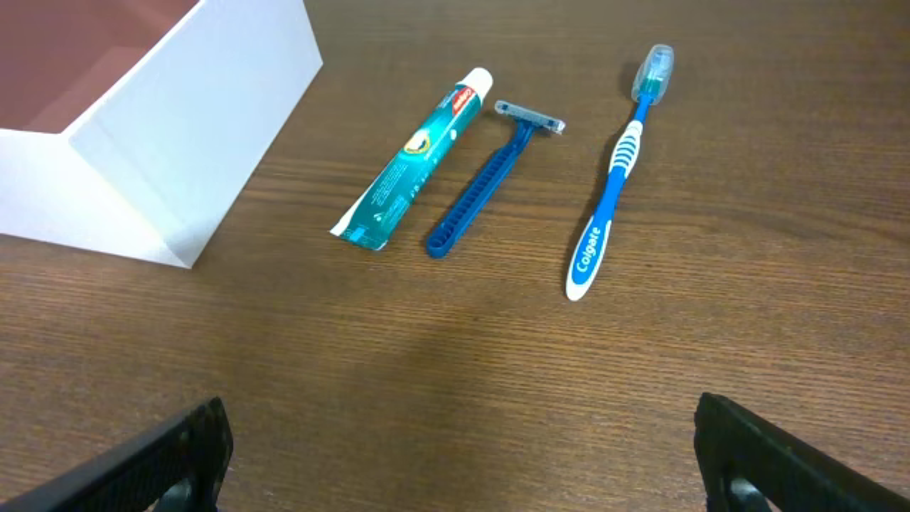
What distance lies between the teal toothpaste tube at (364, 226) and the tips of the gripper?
16.6 centimeters
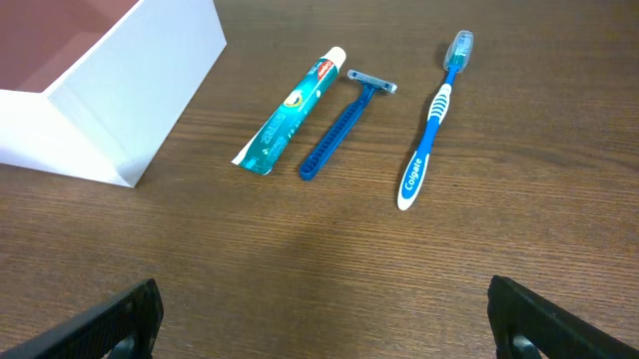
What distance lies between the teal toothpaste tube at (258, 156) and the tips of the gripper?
16.7 centimeters
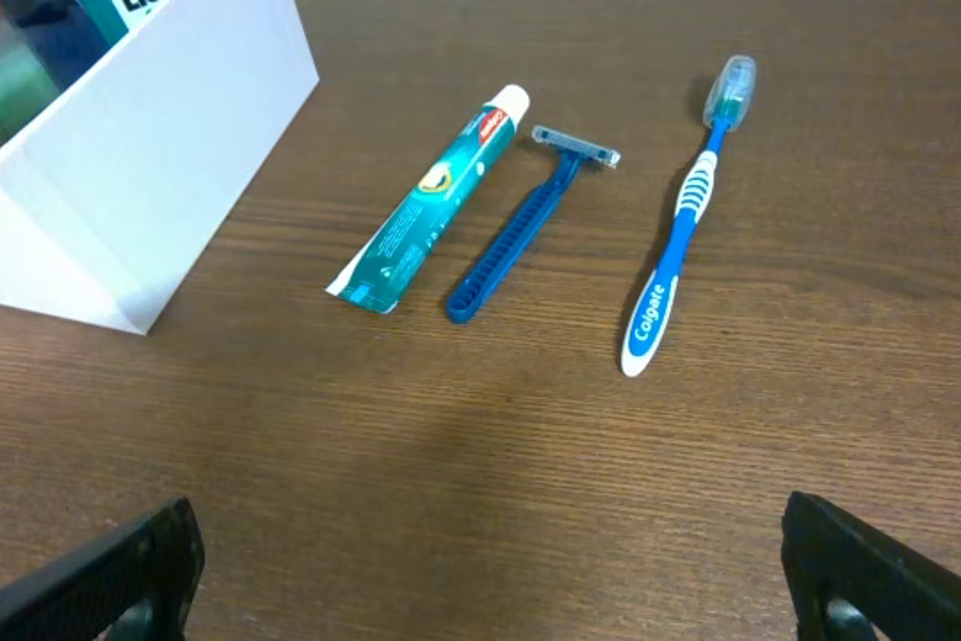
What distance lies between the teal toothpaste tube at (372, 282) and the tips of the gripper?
16.6 centimeters
